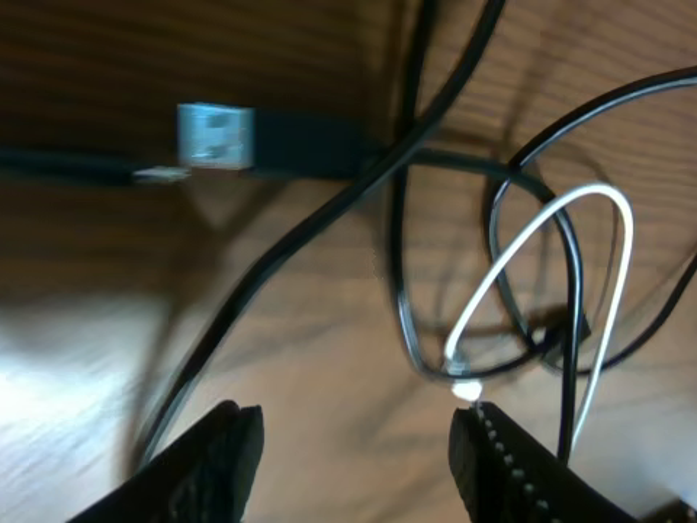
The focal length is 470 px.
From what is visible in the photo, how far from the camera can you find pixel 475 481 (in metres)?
0.083

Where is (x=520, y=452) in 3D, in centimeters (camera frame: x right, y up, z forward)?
(2.6, -2.9, 7.1)

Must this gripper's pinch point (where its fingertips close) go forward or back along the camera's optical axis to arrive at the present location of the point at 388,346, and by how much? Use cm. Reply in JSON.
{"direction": "forward", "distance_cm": 5.6}

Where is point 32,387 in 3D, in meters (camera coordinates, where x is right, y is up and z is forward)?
(-0.068, -0.027, 0.102)

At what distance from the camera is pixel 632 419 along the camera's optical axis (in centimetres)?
27.7

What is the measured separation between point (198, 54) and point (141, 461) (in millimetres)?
99

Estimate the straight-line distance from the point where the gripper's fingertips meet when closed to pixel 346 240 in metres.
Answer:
0.052

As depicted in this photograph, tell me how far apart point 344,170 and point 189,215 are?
0.038m

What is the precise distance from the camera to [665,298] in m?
0.239

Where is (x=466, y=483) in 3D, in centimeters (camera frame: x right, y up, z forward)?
(2.3, -4.2, 8.9)

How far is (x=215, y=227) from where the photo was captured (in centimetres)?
10.9

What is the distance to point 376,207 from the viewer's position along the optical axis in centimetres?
12.9

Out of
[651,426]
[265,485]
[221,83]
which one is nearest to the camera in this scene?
[221,83]

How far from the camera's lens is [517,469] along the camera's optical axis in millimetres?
66

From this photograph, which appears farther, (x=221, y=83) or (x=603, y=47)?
(x=603, y=47)

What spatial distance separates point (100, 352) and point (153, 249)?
27mm

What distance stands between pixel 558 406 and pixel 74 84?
0.228 m

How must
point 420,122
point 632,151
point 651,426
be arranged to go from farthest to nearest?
point 651,426
point 632,151
point 420,122

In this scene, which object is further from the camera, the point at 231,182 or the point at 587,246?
the point at 587,246

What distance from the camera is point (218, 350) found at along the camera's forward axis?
0.121 m

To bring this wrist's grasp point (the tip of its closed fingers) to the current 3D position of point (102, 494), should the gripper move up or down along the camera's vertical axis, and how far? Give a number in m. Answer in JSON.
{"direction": "down", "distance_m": 0.026}

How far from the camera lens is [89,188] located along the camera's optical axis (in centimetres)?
9.3

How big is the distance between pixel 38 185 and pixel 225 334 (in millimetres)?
53

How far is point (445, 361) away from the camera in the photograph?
0.168 m

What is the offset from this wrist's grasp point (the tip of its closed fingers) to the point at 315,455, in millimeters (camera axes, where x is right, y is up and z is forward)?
(-11, -29, 59)

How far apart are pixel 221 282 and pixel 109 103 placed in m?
0.046

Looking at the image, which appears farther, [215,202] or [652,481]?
[652,481]
